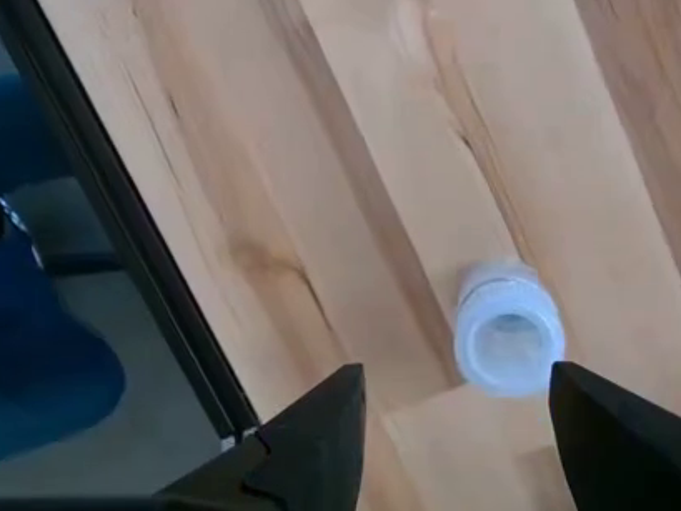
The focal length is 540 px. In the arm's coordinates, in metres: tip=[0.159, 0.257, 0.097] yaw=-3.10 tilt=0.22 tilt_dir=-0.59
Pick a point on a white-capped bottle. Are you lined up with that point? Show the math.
White-capped bottle: at (507, 332)
Where the gripper would land: (481, 320)
Gap right in the image ≈ 0.008 m
Gap up in the image ≈ -0.003 m
Image right, in the arm's axes = (cos(yaw), sin(yaw)) = (cos(-3.10), sin(-3.10)) = (-0.999, -0.042)
Image up, in the arm's axes = (-sin(yaw), cos(yaw)) = (0.042, -0.999)
Move = gap right * image right + gap up * image up = 0.008 * (-0.999, -0.042) + (-0.003) * (0.042, -0.999) = (-0.008, 0.003) m
New position = tip + move = (0.159, 0.257) + (-0.008, 0.003) = (0.151, 0.260) m
Length of the move = sqrt((-0.008)^2 + 0.003^2) = 0.009 m
Lined up (within 0.02 m)? 0.009 < 0.02, so yes
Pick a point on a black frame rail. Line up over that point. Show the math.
Black frame rail: at (122, 225)
Where the gripper would land: (481, 320)
Gap right in the image ≈ -0.152 m
Gap up in the image ≈ 0.018 m
Image right, in the arm's axes = (cos(yaw), sin(yaw)) = (cos(-3.10), sin(-3.10)) = (-0.999, -0.042)
Image up, in the arm's axes = (-sin(yaw), cos(yaw)) = (0.042, -0.999)
Move = gap right * image right + gap up * image up = -0.152 * (-0.999, -0.042) + 0.018 * (0.042, -0.999) = (0.153, -0.012) m
New position = tip + move = (0.159, 0.257) + (0.153, -0.012) = (0.312, 0.245) m
Length of the move = sqrt(0.153^2 + (-0.012)^2) = 0.153 m
Lined up already (within 0.02 m)? 0.153 >= 0.02, so no
